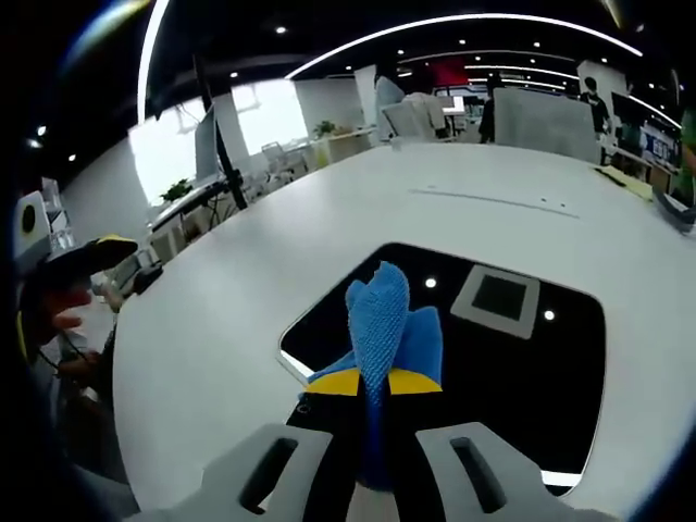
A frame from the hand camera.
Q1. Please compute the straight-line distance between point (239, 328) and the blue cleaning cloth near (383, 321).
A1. 6.2 in

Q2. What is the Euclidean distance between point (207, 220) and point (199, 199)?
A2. 118.4 in

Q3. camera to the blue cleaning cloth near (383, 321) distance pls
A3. 4.4 in

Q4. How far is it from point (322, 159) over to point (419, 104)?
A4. 95.3 in

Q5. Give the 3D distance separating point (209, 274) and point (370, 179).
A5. 15.2 in

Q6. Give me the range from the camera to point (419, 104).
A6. 54.7 in

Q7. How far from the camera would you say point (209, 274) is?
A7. 12.1 in

